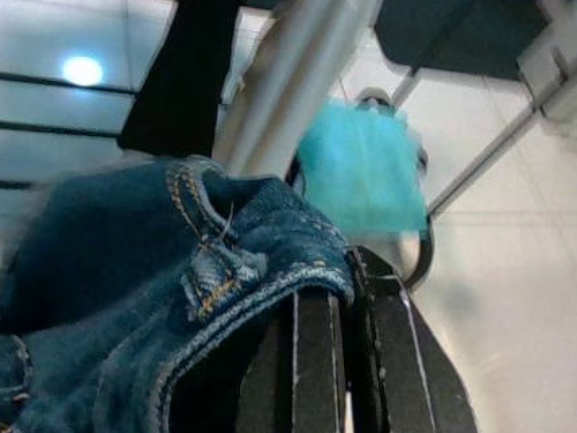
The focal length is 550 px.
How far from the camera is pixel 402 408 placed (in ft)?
0.230

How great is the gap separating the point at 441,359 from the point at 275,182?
67 millimetres

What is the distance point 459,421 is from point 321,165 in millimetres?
916

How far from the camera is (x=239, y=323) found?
0.087 meters

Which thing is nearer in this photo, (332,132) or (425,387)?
(425,387)

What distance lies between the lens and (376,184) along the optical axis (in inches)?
39.09

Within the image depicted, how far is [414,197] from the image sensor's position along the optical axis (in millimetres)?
1019

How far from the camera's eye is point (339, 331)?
80 millimetres

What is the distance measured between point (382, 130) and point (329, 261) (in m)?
0.973

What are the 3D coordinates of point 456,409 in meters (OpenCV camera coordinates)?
(0.022, 0.025, 0.071)

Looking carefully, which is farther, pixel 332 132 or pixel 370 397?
pixel 332 132

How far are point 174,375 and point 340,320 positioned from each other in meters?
0.026

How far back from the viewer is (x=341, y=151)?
982mm

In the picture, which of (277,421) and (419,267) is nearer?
(277,421)

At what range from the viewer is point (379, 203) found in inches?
39.05

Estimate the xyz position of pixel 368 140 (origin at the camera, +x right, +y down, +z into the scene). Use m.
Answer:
(0.149, -0.140, 1.011)

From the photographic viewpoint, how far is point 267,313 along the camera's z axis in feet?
0.286

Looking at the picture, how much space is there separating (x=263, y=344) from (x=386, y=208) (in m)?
0.935

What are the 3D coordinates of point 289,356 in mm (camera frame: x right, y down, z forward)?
(0, 19, 77)

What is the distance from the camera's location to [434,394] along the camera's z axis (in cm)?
7.2
